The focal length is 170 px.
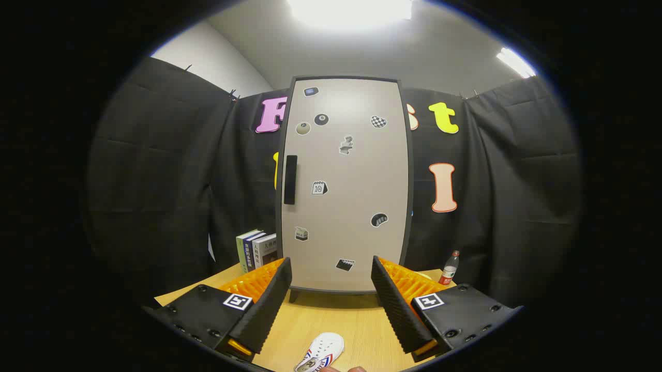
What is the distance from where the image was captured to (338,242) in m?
0.419

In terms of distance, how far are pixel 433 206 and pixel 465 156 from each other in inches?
15.63

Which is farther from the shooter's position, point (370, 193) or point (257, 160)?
point (257, 160)

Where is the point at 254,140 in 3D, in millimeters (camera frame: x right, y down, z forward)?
(-489, -361, 899)

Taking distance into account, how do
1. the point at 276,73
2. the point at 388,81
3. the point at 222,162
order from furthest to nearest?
the point at 276,73 > the point at 222,162 > the point at 388,81

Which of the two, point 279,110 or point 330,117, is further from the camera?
point 279,110

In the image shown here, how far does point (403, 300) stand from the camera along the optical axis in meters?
0.072

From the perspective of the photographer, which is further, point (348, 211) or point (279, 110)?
point (279, 110)

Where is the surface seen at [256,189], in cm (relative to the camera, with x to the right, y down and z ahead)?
(-44.3, -1.9, 87.6)

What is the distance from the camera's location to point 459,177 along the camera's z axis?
2.451ft

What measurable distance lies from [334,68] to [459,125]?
5.293 feet

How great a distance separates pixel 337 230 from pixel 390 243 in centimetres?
14.6

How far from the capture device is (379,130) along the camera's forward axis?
422mm

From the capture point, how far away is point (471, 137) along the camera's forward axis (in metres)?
0.698

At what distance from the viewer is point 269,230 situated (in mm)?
864

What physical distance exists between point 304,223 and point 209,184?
2.727ft

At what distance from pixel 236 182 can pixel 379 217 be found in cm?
84.1

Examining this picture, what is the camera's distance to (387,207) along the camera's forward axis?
1.369 feet

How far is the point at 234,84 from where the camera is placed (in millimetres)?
1118

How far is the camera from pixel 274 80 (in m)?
1.707

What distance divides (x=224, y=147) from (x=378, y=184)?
985mm

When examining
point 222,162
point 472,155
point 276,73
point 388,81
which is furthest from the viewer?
point 276,73

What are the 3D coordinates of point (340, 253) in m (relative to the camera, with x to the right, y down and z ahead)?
(0.012, 0.182, 0.417)
